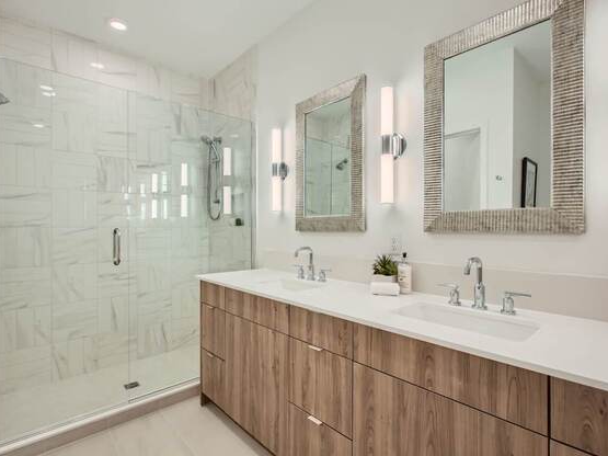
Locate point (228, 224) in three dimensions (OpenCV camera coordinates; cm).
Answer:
(-63, -3, 278)

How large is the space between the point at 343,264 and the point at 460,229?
2.41 ft

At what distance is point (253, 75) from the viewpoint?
277 cm

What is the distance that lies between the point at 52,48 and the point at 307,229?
2336 millimetres

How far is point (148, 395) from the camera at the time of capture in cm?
221

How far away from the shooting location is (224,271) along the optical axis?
270 centimetres

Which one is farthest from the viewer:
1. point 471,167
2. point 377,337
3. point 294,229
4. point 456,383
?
point 294,229

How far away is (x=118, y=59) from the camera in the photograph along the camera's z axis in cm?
282

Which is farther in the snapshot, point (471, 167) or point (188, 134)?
point (188, 134)

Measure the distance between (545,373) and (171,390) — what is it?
224cm

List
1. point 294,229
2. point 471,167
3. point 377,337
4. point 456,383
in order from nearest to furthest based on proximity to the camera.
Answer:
point 456,383 → point 377,337 → point 471,167 → point 294,229

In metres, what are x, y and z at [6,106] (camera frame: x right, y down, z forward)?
(-1.86, -0.76, 2.11)

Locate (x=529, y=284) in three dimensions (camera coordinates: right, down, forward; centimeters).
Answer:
(86, 22, 125)

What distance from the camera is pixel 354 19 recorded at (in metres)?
1.94

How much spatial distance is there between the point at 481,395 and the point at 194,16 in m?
2.71

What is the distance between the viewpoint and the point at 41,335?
2.39 meters

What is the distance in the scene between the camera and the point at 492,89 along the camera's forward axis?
55.1 inches

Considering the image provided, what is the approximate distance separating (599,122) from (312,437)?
160 cm

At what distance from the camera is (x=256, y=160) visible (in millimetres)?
2730

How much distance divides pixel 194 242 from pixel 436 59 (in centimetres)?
218

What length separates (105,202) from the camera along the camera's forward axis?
2.49 meters

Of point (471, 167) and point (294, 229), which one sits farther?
point (294, 229)

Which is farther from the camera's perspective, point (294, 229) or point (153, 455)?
point (294, 229)
